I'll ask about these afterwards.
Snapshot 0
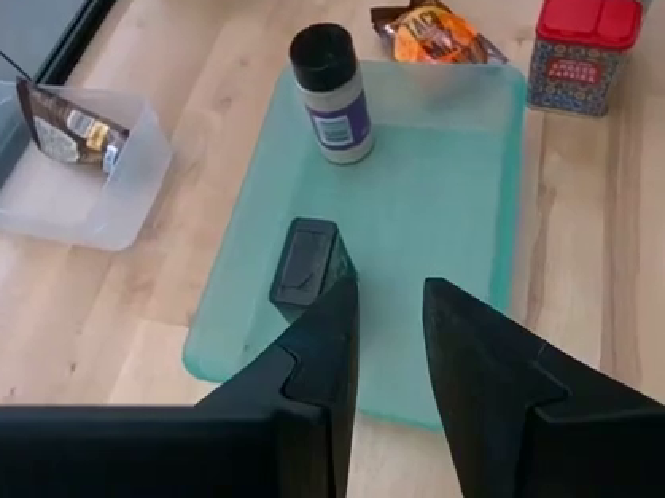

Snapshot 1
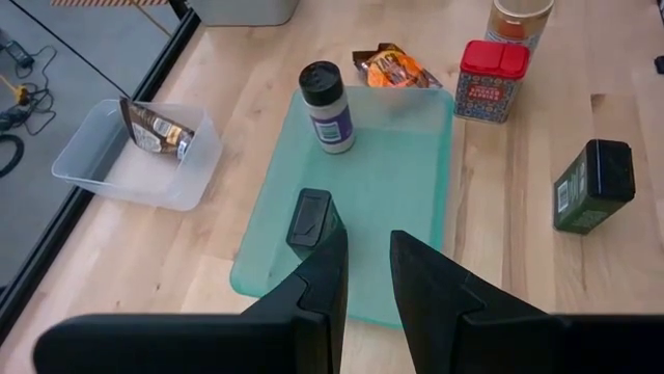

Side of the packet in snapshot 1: left.
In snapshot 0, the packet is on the left.
